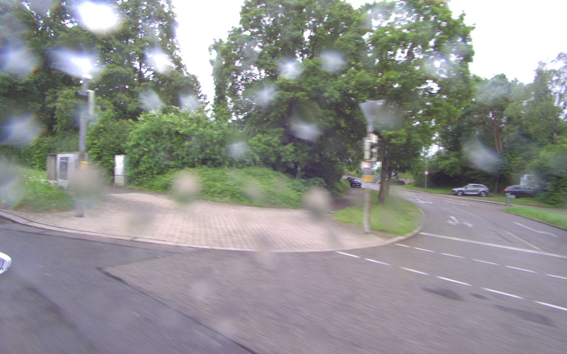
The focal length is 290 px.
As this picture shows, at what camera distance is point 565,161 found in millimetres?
27560

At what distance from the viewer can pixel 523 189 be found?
107ft

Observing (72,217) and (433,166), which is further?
(433,166)

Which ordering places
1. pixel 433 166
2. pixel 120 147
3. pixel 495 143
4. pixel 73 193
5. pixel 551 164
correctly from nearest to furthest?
1. pixel 73 193
2. pixel 120 147
3. pixel 551 164
4. pixel 495 143
5. pixel 433 166

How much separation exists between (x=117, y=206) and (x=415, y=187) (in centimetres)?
4966

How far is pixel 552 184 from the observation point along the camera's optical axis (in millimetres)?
28090

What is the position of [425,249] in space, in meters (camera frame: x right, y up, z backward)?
(3.98, -1.76, -8.22)

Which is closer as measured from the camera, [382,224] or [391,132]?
[382,224]

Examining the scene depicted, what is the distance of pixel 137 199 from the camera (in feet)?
34.2

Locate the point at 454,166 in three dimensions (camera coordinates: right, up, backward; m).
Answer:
(25.83, 2.71, -44.25)

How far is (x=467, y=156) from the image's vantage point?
4295 centimetres

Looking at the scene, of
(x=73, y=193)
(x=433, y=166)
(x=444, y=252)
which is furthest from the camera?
(x=433, y=166)

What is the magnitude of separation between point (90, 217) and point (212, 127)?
30.8 feet

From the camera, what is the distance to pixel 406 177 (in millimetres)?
58669

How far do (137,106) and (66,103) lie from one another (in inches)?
152

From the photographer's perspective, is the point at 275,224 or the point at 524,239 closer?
the point at 275,224

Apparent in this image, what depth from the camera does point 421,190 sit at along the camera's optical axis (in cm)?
4670

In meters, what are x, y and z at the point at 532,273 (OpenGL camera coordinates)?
(5.57, -1.92, -6.56)

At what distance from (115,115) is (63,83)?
9224mm

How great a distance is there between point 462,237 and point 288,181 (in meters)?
8.73

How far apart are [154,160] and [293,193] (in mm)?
6830

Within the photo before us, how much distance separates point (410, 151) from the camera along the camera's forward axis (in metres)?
18.0

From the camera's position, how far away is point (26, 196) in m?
7.68
